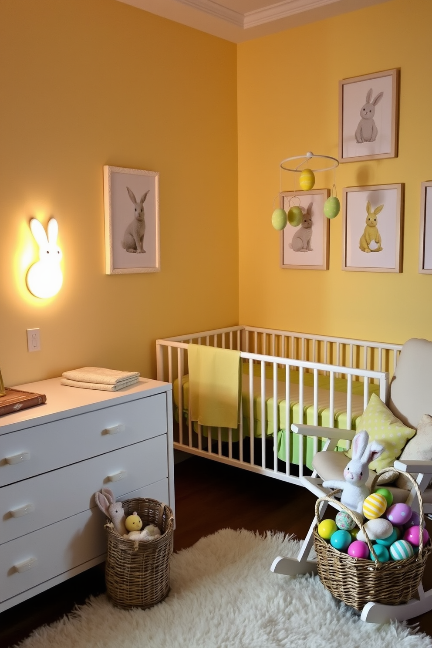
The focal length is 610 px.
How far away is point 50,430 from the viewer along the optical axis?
2094 millimetres

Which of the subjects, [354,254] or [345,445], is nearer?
[345,445]

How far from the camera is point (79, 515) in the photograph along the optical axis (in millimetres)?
2195

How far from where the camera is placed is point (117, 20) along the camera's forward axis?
2822mm

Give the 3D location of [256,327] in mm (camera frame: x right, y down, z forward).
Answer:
(244, 22, 3646)

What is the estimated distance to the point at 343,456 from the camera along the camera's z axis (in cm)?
244

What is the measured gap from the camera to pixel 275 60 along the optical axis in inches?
133

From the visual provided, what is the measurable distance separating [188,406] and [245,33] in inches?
80.7

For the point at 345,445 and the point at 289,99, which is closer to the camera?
the point at 345,445

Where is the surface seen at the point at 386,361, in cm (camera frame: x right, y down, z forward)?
(88, 19, 312)

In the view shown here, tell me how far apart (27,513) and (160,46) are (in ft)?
7.54

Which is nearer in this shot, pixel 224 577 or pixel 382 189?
pixel 224 577

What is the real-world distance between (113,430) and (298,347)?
1.51 meters

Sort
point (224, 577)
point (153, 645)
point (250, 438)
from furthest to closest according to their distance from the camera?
1. point (250, 438)
2. point (224, 577)
3. point (153, 645)

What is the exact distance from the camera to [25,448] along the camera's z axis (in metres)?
2.02

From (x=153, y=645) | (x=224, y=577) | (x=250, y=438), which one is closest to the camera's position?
(x=153, y=645)

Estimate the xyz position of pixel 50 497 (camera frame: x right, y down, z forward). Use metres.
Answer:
(-0.57, 0.60, 2.10)

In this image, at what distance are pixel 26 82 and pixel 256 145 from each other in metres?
1.47

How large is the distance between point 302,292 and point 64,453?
1769mm

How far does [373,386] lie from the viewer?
10.0 ft

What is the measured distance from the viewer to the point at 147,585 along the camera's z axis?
2.10 m

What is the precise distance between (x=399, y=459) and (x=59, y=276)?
159cm

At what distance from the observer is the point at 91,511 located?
2.23 metres
